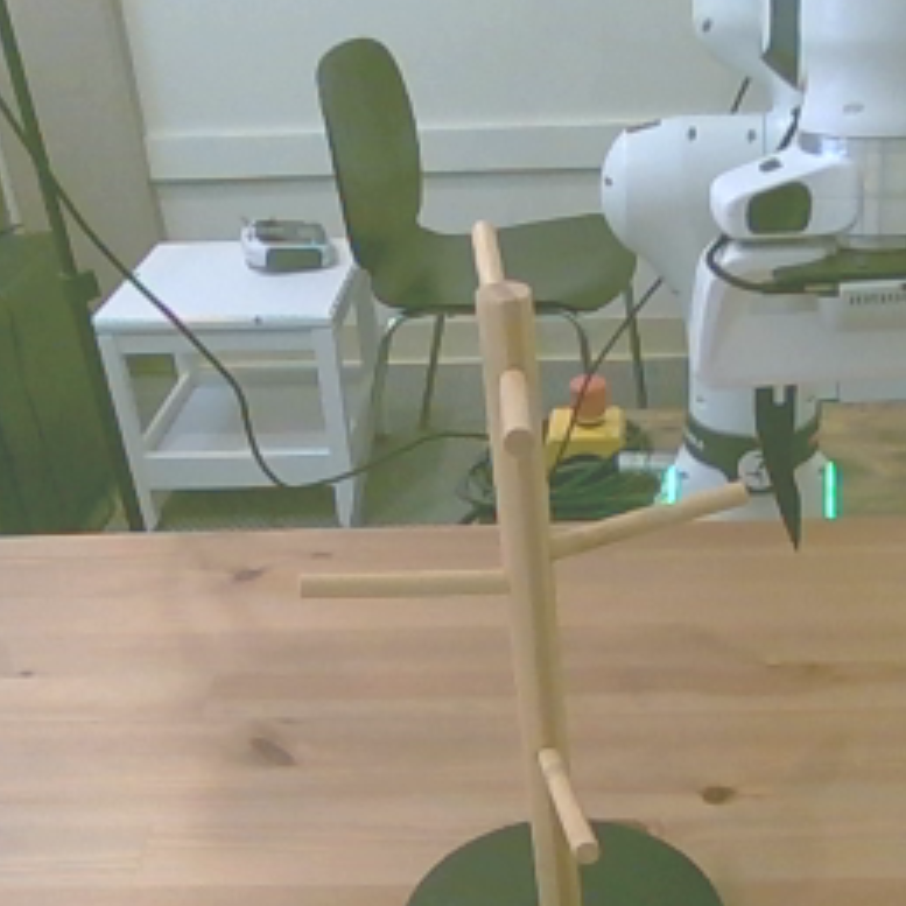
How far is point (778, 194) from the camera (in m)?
0.66
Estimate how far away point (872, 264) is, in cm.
67.4
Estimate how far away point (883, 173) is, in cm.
64.0
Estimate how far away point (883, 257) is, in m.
0.67
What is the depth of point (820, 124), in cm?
65.1
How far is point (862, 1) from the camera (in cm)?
61.1
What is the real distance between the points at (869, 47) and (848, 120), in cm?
3.3
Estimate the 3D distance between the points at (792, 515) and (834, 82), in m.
0.23
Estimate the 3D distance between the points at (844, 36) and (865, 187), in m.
0.07
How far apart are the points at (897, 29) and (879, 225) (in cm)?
8.7
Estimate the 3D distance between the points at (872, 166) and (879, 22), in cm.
6.2
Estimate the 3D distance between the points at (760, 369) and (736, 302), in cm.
3.8
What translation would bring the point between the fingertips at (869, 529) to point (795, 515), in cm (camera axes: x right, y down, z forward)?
-4.5, -0.7, -1.7
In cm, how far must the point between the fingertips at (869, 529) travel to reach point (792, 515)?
5.0
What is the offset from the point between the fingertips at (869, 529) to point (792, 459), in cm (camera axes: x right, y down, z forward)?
-4.9, -3.6, -3.2
